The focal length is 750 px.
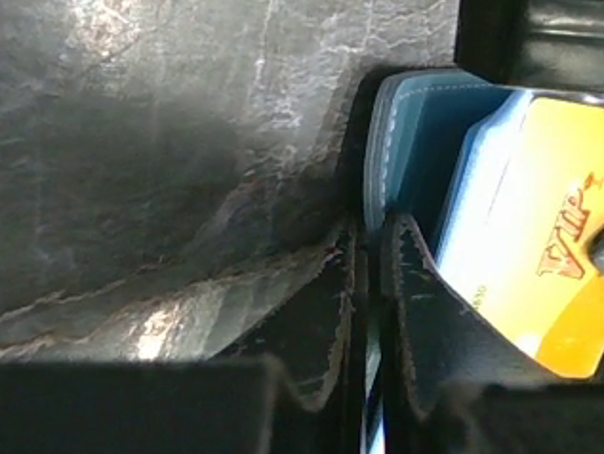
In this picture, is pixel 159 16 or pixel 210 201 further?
pixel 210 201

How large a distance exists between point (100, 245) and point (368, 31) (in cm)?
5.5

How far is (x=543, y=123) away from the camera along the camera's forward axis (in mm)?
165

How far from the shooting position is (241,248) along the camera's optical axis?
130 mm

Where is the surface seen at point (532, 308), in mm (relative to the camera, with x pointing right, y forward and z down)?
(64, 206, 23)

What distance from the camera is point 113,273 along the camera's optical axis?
0.111 metres

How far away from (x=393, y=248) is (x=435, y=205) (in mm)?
40

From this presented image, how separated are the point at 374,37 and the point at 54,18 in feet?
0.194

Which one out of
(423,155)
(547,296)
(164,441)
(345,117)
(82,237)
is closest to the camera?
(164,441)

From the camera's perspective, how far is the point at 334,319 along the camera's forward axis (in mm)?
95

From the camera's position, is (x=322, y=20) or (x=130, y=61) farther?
(x=322, y=20)

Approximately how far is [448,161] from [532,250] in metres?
0.048

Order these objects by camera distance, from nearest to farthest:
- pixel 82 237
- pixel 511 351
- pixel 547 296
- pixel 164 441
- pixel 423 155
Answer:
pixel 164 441
pixel 511 351
pixel 82 237
pixel 423 155
pixel 547 296

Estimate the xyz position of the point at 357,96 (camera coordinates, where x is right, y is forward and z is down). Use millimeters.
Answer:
(10, 131, -23)

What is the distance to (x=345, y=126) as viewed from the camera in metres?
0.134

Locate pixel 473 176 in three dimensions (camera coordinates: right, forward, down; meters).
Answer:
(0.036, 0.154, -0.010)

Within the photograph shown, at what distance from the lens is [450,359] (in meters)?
0.081

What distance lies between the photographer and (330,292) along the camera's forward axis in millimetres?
105

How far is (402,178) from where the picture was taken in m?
0.151

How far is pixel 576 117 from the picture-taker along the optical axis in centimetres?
17.2

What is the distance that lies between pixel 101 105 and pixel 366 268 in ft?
0.159
